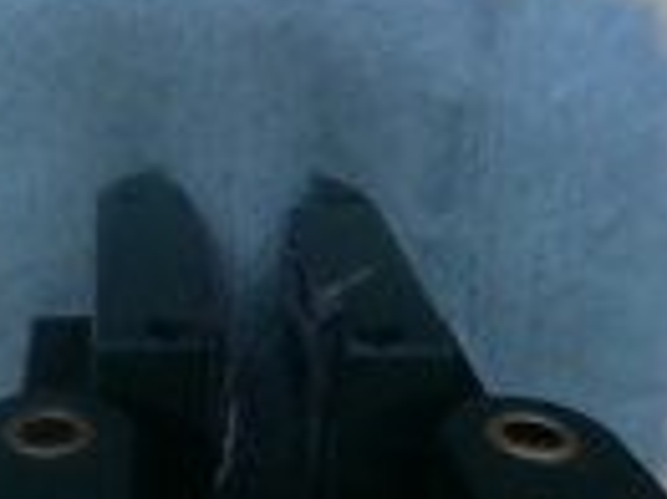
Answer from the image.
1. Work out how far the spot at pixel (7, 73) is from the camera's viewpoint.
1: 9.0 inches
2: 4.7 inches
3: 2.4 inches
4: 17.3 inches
2
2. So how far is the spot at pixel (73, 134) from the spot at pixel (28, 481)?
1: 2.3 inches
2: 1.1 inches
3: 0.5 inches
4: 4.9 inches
1
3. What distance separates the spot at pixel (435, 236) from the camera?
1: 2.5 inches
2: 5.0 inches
2
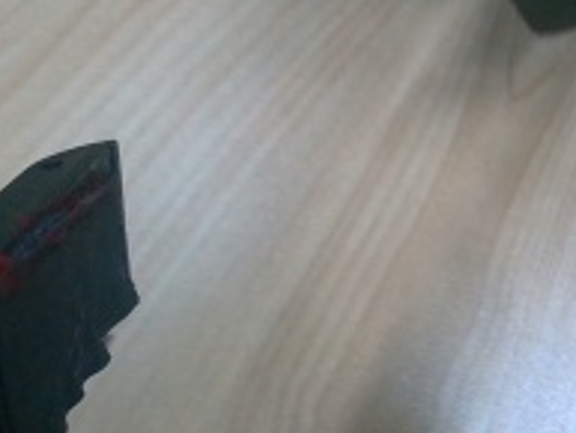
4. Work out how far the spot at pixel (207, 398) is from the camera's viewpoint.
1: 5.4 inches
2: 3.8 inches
1
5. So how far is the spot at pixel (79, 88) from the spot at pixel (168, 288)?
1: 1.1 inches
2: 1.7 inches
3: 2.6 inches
3
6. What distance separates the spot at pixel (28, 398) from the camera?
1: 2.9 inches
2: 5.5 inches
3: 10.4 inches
1
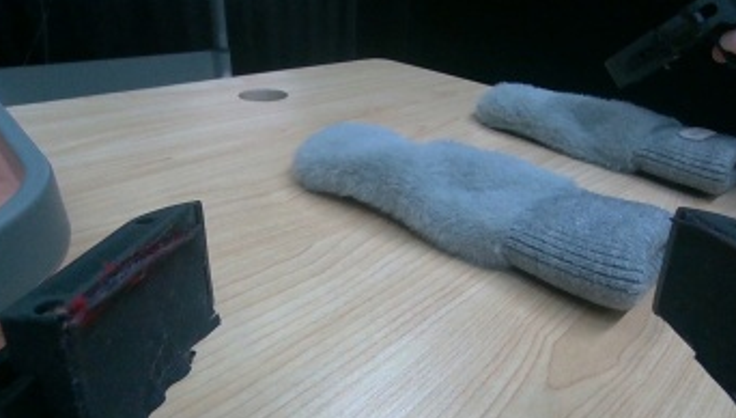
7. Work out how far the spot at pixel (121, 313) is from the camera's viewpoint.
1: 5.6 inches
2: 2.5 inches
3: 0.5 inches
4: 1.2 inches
2
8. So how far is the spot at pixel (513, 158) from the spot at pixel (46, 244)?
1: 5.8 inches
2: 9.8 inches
2
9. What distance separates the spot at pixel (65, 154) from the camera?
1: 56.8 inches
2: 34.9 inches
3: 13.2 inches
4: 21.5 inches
3
